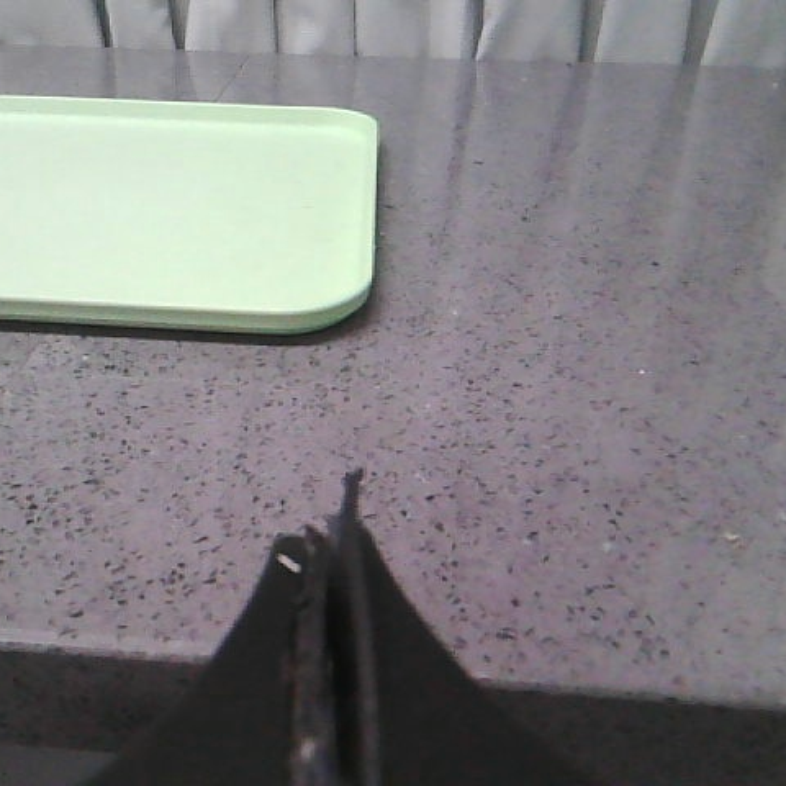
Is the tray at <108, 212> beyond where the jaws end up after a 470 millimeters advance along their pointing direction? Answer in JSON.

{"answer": false}

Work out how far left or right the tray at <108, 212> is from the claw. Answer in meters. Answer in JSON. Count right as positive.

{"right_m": -0.099}

